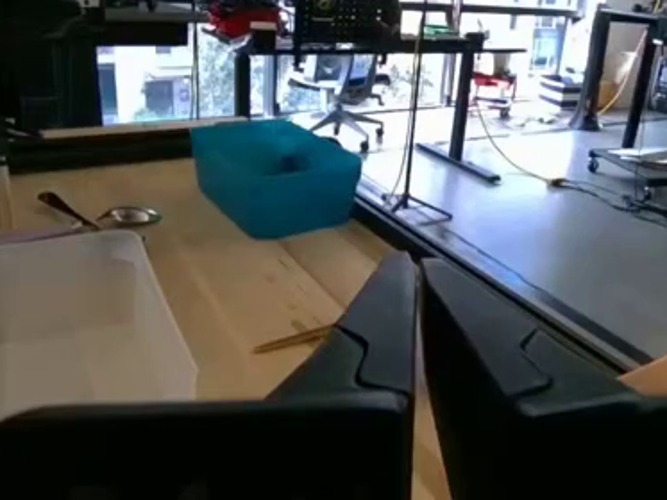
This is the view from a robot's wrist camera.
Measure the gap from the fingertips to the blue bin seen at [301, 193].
44.8 centimeters
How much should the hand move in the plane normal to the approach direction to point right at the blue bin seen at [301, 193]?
8.1 centimeters left; 15.1 centimeters down
